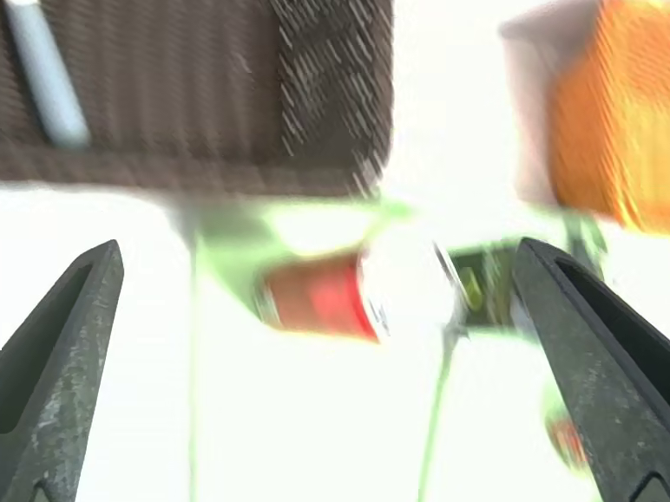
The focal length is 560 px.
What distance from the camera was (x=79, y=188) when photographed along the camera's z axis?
0.823ft

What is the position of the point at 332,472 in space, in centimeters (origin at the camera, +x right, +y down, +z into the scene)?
(-0.2, 15.5, 39.0)

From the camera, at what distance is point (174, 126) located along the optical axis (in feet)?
1.20

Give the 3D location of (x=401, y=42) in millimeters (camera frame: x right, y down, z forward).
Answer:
(52, -169, 467)

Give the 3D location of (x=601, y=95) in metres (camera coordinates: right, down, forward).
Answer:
(0.206, -0.121, 0.464)

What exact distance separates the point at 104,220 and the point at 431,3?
325 millimetres

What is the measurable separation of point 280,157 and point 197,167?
0.12 m

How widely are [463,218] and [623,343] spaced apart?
0.38 metres

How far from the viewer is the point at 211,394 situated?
358 mm

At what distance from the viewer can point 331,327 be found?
0.964ft

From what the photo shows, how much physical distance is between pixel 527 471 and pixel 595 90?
0.31m

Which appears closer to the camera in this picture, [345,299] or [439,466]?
[345,299]

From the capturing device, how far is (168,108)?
14.35 inches

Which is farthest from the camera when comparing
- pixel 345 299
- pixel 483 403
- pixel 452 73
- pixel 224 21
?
pixel 452 73

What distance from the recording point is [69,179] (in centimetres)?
24.8

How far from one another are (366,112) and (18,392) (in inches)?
11.29

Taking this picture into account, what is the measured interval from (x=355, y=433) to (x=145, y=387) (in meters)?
0.15

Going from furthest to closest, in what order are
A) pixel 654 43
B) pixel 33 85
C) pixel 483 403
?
pixel 654 43
pixel 483 403
pixel 33 85

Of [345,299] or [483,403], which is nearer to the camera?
[345,299]

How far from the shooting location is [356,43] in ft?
1.14

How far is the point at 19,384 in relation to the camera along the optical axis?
7.6cm

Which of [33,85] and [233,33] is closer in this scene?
[33,85]

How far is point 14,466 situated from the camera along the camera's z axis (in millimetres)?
63
